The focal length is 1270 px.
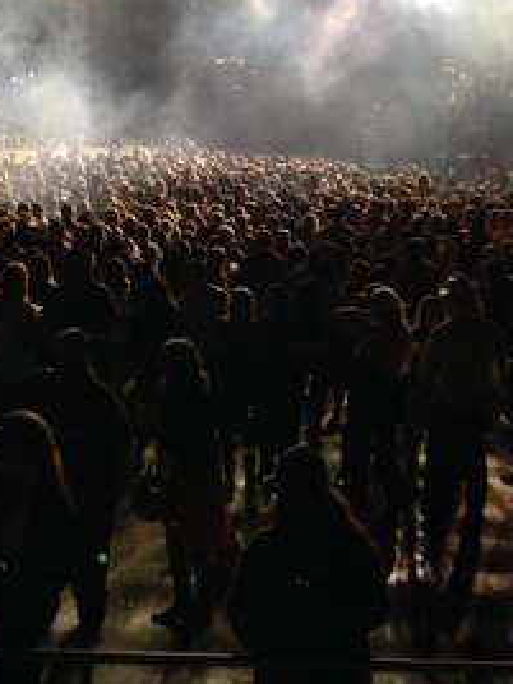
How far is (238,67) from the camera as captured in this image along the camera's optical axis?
4218 cm

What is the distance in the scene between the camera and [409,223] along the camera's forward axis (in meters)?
14.7

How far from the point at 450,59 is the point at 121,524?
33757 mm

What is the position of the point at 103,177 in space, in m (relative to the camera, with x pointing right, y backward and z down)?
(-2.46, -20.23, -2.64)

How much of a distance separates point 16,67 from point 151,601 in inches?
1197

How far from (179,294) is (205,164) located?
13.4 metres

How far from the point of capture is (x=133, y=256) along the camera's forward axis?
1108 centimetres

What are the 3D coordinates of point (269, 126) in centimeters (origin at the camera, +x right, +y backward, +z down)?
(43, -4161, -710)

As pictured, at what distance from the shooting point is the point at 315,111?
1637 inches

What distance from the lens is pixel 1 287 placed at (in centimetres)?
910

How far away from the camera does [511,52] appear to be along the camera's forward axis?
4012 cm

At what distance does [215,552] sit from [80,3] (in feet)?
109

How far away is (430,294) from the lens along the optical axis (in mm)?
10274

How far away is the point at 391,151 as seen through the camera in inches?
1465

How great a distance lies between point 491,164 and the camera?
31.8m

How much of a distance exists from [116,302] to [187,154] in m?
18.3

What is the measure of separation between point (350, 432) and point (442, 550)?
100 cm

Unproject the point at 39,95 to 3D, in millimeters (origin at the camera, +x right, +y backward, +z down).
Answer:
(-6397, -36747, -7257)
